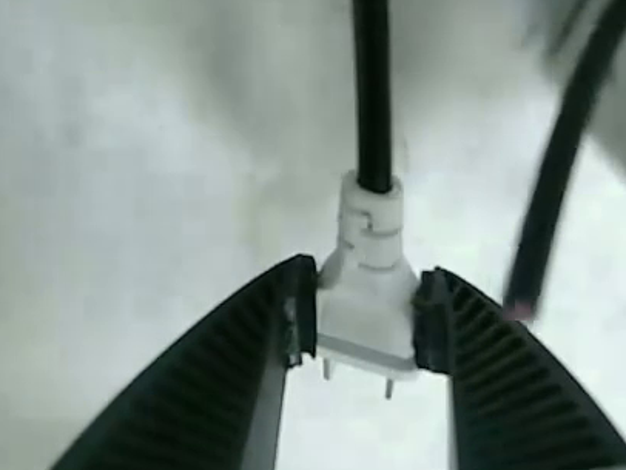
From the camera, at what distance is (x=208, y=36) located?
0.130 m

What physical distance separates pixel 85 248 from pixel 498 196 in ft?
0.303

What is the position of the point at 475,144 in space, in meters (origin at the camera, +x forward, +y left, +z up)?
(0.133, -0.032, 0.018)

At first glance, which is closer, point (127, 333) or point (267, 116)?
point (267, 116)

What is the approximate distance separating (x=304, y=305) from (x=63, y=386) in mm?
95

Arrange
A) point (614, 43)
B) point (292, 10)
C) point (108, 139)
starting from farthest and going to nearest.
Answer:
point (108, 139) → point (292, 10) → point (614, 43)

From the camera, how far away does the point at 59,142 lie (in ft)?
0.488

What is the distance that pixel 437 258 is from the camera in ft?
0.491

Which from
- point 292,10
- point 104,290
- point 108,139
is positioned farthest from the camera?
point 104,290

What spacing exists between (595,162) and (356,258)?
0.052m

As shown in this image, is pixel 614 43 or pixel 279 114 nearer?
pixel 614 43

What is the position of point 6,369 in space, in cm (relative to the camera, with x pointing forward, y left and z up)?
(18.9, 7.7, -3.4)

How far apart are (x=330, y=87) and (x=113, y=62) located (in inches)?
1.64

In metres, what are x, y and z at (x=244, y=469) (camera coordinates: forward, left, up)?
(0.088, 0.008, -0.029)

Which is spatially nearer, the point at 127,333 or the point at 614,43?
the point at 614,43

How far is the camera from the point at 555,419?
0.091m

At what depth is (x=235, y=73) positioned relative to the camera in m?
0.133

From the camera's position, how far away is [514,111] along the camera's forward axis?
0.128 m

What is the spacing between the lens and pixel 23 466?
8.28 inches

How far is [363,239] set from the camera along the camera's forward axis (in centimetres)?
11.7

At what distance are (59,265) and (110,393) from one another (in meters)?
0.040

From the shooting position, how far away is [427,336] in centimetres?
11.8

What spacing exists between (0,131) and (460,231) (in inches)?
3.80
